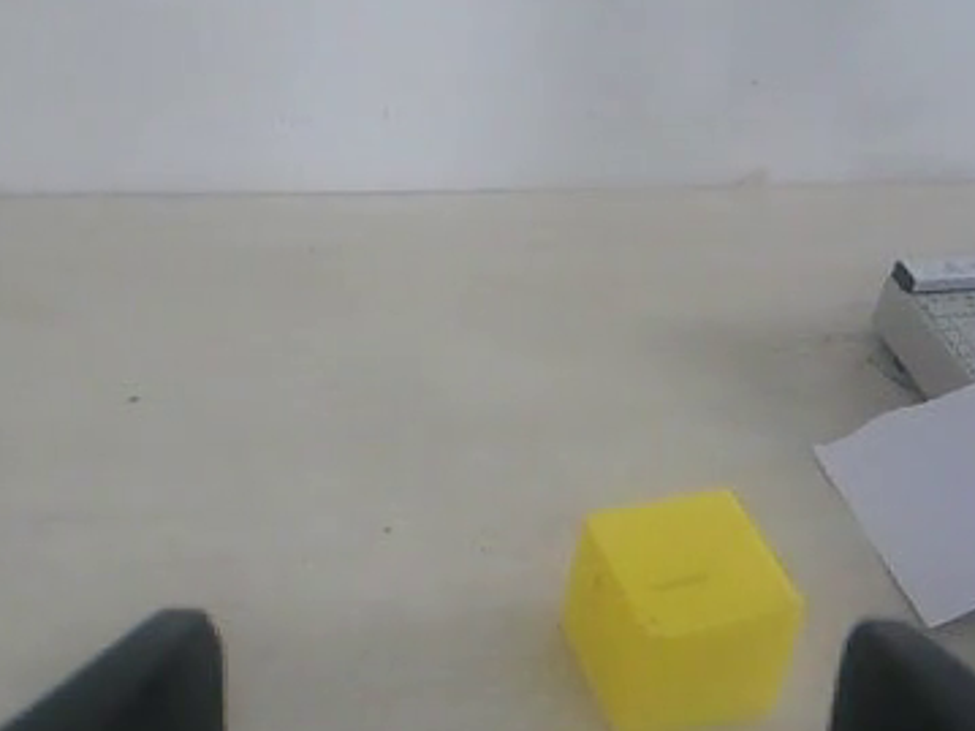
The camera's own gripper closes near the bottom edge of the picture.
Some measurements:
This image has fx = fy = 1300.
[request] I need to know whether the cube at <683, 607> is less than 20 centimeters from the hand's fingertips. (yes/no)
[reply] No.
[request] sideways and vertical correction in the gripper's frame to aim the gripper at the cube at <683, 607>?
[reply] Right by 5.5 centimeters / down by 14.9 centimeters.
